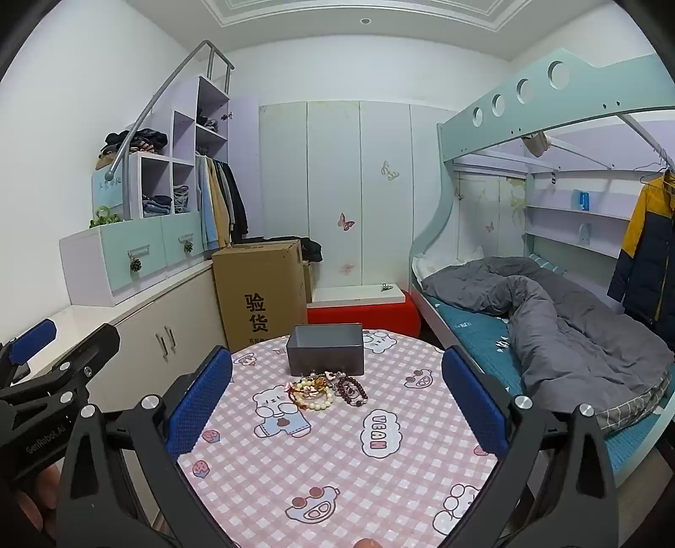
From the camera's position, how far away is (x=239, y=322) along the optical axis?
134.1 cm

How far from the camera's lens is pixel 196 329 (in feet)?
3.584

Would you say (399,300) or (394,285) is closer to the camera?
(399,300)

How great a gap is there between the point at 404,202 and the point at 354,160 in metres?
0.486

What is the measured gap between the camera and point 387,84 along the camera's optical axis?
1.626m

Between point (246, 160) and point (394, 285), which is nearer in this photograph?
point (246, 160)

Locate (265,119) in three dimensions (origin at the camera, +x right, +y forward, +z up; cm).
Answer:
(-54.0, 169.4, 118.9)

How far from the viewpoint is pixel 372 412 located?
1.215 feet

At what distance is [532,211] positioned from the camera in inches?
69.73

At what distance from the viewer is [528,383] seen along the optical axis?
61.5cm

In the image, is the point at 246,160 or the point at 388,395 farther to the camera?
the point at 246,160

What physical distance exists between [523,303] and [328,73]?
2.050 meters

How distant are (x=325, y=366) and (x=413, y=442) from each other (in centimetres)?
22.1

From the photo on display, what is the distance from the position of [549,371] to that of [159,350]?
1330mm

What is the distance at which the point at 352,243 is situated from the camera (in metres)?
1.954

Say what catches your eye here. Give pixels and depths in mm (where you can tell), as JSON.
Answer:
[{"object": "dark grey box", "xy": [325, 349], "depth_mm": 457}, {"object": "round counter", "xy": [320, 463], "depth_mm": 277}, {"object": "grey quilt", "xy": [569, 320]}]

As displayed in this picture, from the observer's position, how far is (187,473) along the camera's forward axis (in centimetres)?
23.1

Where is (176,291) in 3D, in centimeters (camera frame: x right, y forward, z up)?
(-67.9, 95.4, -7.2)
